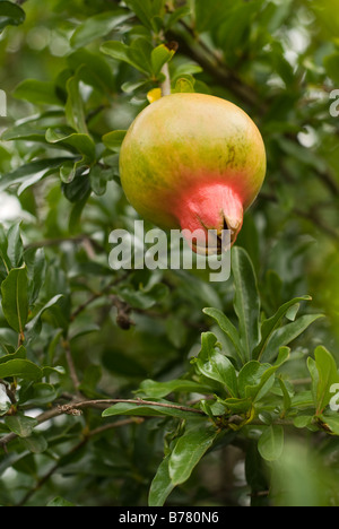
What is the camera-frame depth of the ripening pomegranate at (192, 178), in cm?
77.1
